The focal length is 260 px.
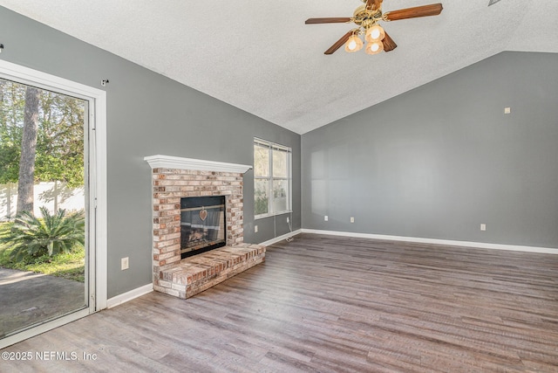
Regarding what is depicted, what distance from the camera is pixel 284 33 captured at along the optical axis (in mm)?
2885

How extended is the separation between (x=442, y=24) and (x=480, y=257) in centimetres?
352

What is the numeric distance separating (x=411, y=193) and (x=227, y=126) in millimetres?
3909

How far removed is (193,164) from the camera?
127 inches

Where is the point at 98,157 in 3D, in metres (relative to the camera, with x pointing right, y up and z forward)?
(-1.70, 0.27, 2.49)

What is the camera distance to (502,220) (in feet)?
15.6

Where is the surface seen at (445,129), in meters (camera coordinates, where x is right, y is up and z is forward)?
(3.24, 1.11, 5.15)

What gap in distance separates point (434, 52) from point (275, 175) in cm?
349

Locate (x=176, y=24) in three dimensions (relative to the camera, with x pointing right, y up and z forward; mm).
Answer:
(-935, 1471, 2406)

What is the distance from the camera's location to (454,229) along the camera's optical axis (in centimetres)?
509

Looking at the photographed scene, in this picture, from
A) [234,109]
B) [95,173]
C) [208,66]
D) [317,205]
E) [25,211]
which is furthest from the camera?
[317,205]

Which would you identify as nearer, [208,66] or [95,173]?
[95,173]

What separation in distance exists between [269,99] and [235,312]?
325 cm

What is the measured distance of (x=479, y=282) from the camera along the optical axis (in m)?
3.15

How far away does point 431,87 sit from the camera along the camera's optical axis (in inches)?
207

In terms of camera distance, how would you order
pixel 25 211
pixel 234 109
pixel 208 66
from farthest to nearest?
pixel 234 109 > pixel 208 66 > pixel 25 211

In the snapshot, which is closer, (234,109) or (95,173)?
(95,173)

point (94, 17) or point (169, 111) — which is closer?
point (94, 17)

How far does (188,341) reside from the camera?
6.49 feet

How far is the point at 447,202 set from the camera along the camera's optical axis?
5.12 m

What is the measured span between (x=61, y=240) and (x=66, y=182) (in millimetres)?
520

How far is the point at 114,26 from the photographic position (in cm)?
228

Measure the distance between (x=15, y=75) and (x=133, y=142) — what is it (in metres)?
0.99
